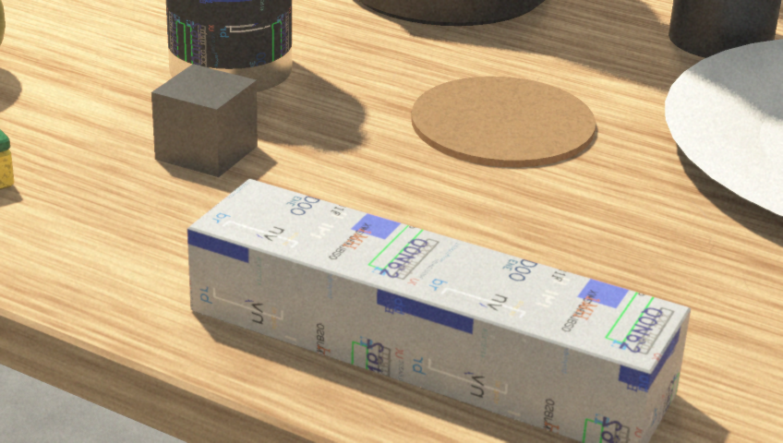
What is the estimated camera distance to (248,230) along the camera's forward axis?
0.594m

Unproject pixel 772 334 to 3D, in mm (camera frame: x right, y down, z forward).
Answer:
(156, 46, 615)

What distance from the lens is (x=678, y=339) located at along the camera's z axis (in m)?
0.551

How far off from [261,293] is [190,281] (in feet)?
0.112

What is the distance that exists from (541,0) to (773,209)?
0.269m

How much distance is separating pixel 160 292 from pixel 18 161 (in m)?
0.136

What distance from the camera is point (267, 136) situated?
74.9 cm

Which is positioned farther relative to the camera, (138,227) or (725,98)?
(725,98)

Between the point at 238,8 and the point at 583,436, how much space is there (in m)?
0.320

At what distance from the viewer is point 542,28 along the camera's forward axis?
875mm

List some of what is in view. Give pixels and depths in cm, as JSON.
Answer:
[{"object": "coaster", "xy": [503, 121], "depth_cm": 76.2}]

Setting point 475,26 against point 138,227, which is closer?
point 138,227

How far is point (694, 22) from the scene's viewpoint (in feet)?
2.762

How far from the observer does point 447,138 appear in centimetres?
74.4

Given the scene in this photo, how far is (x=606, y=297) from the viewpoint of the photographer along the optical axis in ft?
1.840

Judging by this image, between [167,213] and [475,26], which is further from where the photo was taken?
[475,26]

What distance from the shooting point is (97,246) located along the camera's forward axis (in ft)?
2.150

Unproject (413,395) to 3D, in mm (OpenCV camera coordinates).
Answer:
(8, 66, 572)
